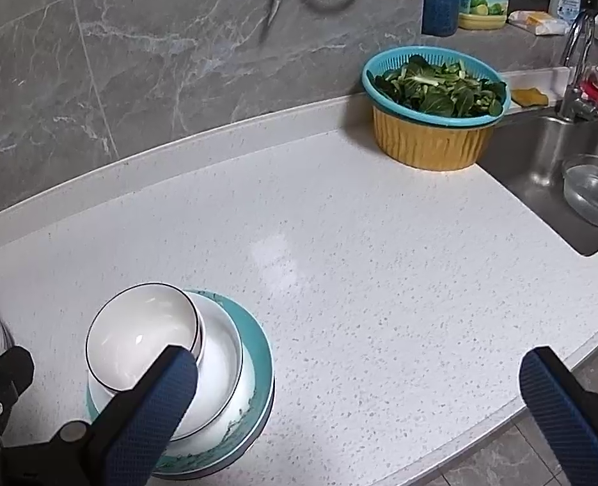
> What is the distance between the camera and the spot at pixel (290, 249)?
53.8 centimeters.
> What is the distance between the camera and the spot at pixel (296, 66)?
65.6 centimeters.
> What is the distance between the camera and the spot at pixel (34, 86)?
48.6 centimeters.
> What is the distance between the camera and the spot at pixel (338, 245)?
53.3 centimeters.
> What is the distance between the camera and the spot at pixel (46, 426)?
36.7 centimeters.
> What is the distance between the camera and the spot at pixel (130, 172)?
65.3 centimeters.
